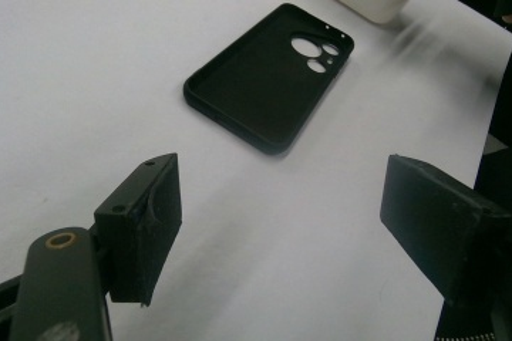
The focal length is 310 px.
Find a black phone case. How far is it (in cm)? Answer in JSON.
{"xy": [258, 88], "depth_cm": 22.4}
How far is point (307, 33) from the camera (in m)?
0.285
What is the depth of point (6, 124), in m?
0.158
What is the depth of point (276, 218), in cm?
17.4
